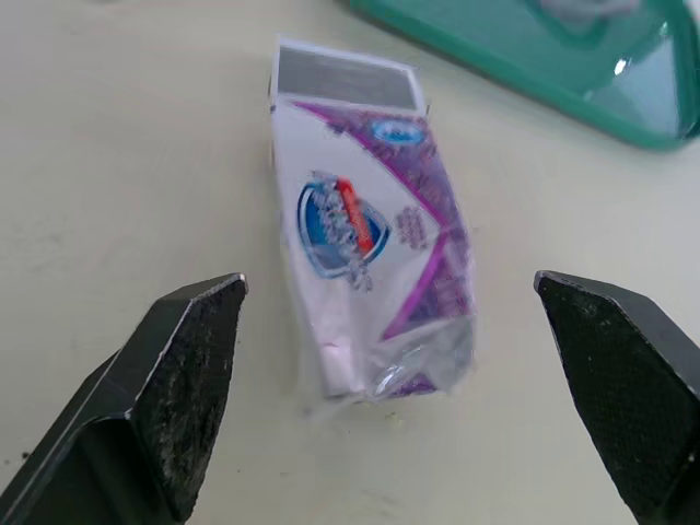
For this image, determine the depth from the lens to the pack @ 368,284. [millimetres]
122 mm

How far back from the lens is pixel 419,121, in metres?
0.17 m

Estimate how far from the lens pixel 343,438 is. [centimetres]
12 cm

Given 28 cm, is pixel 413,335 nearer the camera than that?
Yep

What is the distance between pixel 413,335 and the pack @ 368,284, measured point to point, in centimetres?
2 cm

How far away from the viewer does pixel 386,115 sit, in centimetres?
17 cm

